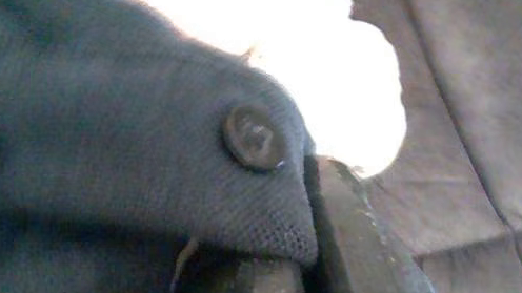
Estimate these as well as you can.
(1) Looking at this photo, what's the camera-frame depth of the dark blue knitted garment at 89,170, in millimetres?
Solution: 63mm
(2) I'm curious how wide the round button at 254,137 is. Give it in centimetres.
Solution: 1.1cm
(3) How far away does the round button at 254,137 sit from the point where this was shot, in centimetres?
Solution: 6.4cm
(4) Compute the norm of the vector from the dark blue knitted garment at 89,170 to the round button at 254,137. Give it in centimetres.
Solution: 2.5cm
